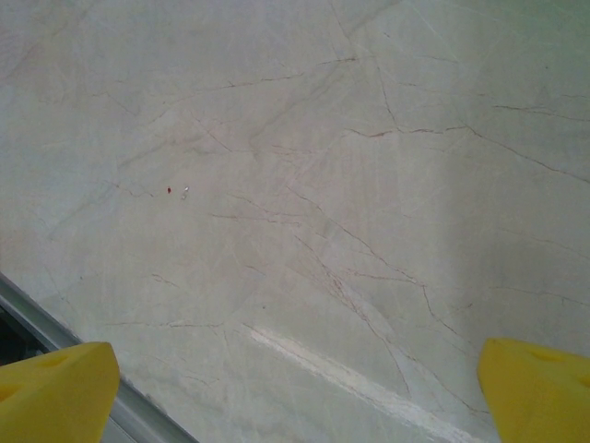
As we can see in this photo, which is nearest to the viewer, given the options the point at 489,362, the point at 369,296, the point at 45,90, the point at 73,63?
the point at 489,362

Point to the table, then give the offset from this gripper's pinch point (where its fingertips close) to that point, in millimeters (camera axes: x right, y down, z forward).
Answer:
(277, 185), offset (-11, -60, 151)

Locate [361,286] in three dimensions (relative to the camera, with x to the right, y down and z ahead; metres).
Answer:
(0.041, 0.036, 0.208)

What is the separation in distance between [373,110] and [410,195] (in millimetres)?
56

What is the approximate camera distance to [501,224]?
0.175 m

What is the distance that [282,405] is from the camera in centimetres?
22.5

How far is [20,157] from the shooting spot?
43.7 centimetres

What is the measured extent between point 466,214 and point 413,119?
6.0 cm

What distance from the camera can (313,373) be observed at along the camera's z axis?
0.711ft

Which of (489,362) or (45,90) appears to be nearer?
(489,362)

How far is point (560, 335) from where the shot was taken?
159mm

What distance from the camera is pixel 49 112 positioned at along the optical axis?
0.413 metres

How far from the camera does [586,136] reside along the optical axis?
0.162m

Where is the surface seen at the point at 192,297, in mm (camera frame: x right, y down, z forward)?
(-74, 56, 272)

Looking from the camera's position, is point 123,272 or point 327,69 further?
point 123,272

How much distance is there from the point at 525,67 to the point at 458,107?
34 millimetres

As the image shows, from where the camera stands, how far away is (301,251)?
0.752 ft

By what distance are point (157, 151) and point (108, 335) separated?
0.167m
